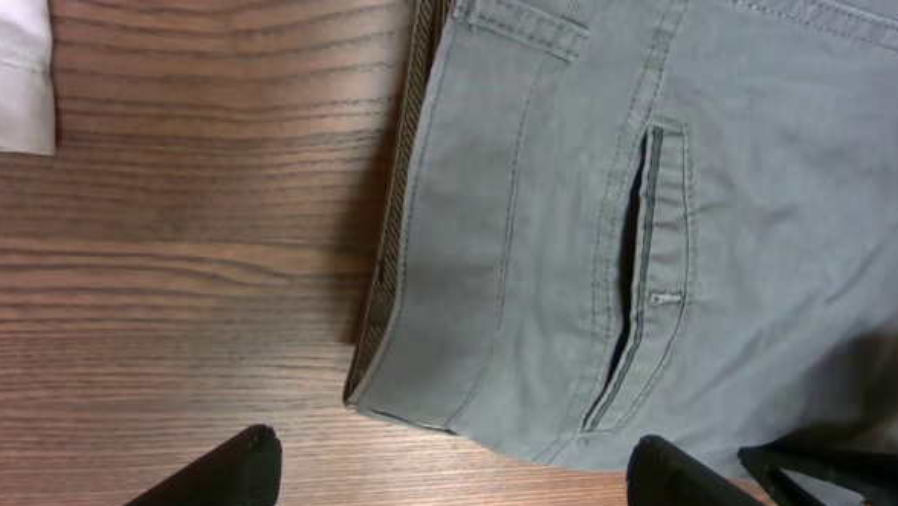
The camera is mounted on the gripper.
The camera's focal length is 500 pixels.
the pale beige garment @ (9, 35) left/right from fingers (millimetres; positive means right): -137
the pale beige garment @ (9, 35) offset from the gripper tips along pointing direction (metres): 0.097
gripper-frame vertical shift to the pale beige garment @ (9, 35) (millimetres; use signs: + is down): -72
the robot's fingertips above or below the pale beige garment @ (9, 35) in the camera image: below
